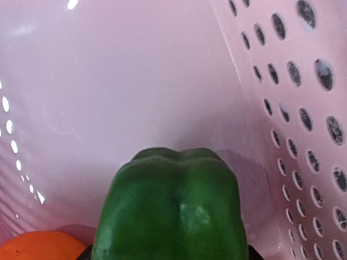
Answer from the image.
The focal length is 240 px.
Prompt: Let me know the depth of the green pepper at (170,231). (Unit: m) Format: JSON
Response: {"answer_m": 0.069}

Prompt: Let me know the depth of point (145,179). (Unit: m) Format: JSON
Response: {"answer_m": 0.074}

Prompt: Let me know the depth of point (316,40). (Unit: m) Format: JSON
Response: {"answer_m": 0.052}

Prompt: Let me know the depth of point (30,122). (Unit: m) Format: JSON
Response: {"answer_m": 0.123}

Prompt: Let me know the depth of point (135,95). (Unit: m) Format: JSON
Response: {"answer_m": 0.118}

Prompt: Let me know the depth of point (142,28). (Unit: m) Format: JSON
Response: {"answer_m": 0.110}

